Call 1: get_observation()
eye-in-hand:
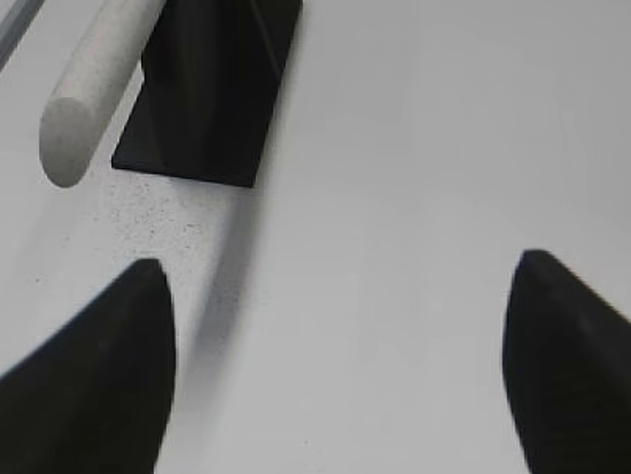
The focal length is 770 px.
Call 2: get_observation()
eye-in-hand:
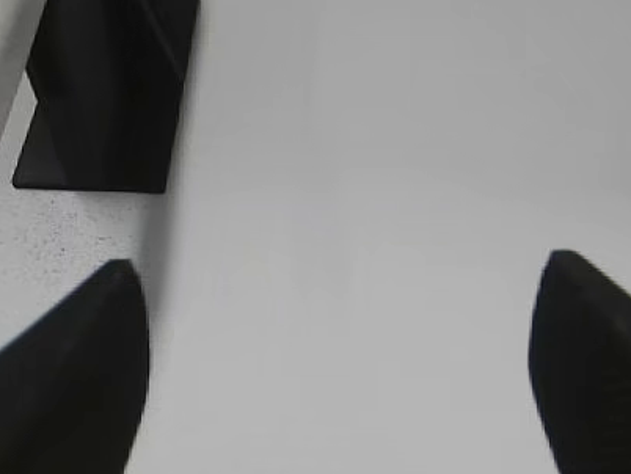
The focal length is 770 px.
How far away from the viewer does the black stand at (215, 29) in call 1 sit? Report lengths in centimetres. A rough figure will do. 39 cm, roughly.
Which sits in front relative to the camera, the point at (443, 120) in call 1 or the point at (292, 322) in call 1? Pretty sure it's the point at (292, 322) in call 1.
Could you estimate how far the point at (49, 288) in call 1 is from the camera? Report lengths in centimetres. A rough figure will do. Looks like 38 cm.
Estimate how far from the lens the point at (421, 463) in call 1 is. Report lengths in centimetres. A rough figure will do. Depth: 34 cm.
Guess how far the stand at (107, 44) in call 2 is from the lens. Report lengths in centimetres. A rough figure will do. About 39 cm.
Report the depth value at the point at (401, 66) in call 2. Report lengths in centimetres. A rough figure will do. It's roughly 47 cm from the lens.
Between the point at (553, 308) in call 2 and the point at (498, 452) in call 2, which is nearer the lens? The point at (553, 308) in call 2 is closest.
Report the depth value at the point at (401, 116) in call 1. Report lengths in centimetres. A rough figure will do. Maybe 45 cm.
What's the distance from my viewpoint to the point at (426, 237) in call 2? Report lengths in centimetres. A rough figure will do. Roughly 40 cm from the viewpoint.
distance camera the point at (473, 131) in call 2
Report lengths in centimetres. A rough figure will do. The point at (473, 131) in call 2 sits about 44 cm away.
